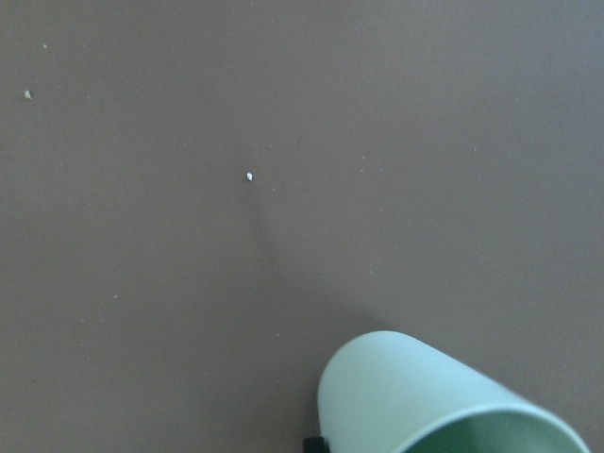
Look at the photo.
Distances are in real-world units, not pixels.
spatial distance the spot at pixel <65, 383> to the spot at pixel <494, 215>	0.216 m
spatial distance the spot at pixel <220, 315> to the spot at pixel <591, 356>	0.176 m
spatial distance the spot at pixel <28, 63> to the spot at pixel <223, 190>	0.114 m
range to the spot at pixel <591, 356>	0.206 m
